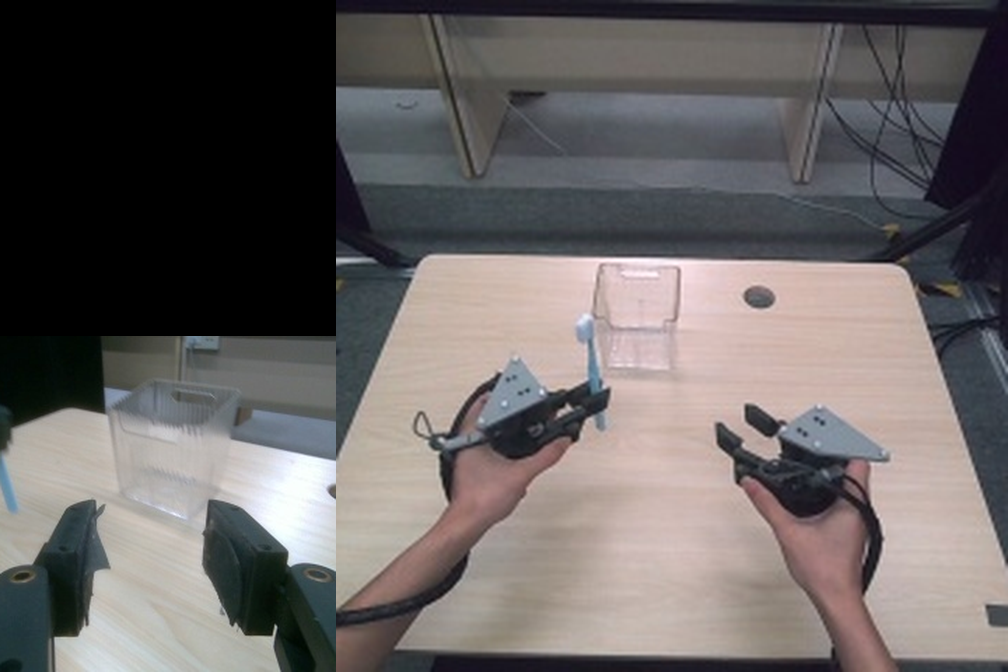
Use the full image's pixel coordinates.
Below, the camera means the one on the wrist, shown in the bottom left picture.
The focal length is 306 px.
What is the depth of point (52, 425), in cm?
58.5
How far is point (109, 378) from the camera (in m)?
1.928
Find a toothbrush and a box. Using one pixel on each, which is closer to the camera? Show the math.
Toothbrush: pixel (5, 483), depth ≈ 21.0 cm
Box: pixel (174, 443), depth ≈ 28.4 cm
Compare the depths: 21.0 < 28.4
Answer: toothbrush
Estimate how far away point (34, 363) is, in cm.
97.3
